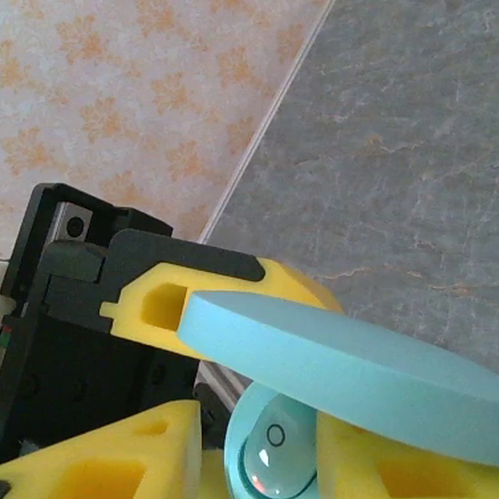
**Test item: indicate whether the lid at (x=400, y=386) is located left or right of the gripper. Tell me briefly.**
The lid at (x=400, y=386) is positioned to the gripper's right.

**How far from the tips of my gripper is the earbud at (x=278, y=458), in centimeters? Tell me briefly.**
The distance separating the earbud at (x=278, y=458) from the fingertips is 1.5 cm.

